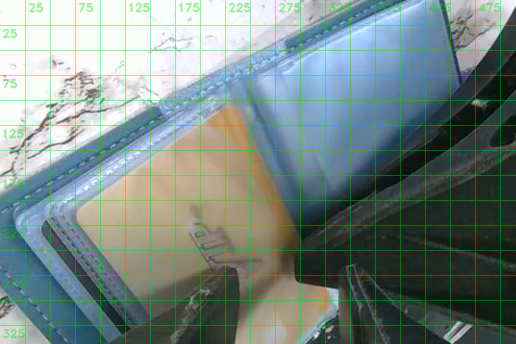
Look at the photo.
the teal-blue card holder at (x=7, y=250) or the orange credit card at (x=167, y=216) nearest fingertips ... The orange credit card
